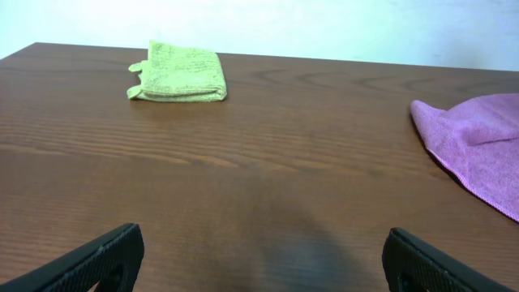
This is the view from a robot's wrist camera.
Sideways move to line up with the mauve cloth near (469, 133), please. right by 310 mm
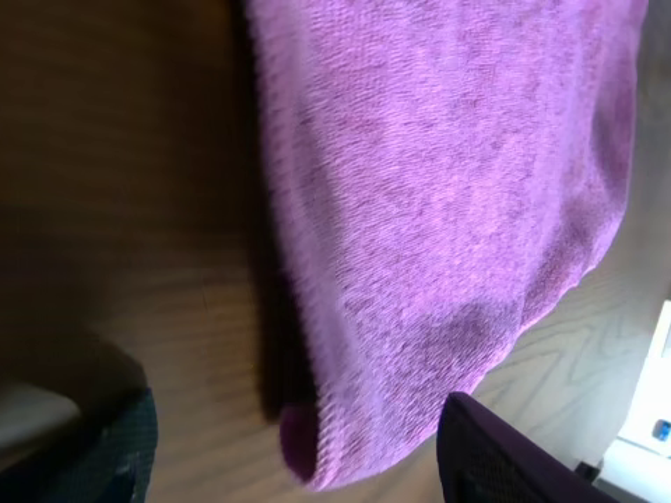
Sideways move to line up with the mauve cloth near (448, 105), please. right by 50 mm
